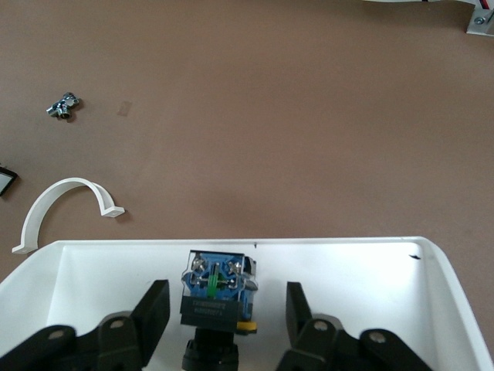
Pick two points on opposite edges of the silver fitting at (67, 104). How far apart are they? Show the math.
Actual size: about 5.8 cm
Edges: (55, 117), (75, 96)
Apparent size = sqrt((75 - 55)^2 + (117 - 96)^2) = 29 px
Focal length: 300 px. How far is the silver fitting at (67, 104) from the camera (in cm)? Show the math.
Depth = focal length * actual size / apparent size = 300 * 5.8 / 29 = 60.0 cm
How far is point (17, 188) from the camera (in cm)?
55.6
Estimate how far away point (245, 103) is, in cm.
47.1
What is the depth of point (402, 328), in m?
0.153
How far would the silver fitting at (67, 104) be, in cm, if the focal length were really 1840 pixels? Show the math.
Depth = focal length * actual size / apparent size = 1840 * 5.8 / 29 = 368.0 cm
